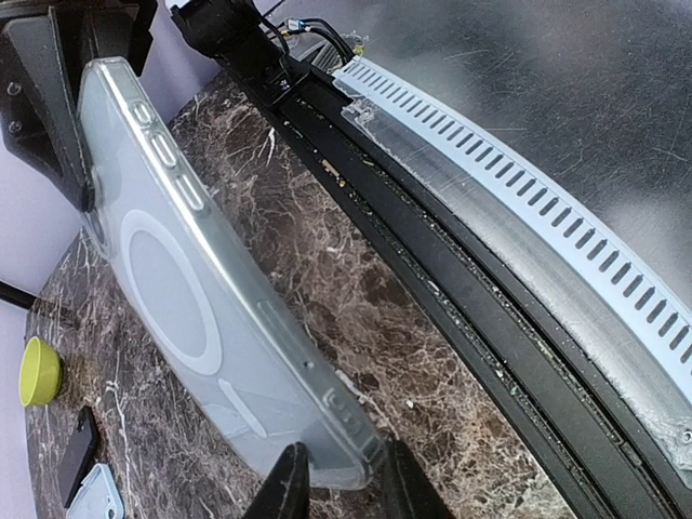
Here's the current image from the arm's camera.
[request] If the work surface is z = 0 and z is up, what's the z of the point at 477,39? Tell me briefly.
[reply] The point at 477,39 is 0 mm above the work surface.
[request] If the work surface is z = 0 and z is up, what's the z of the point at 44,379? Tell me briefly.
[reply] The point at 44,379 is 39 mm above the work surface.
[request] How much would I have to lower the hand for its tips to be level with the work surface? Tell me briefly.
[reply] The fingertips are 131 mm off the work surface.
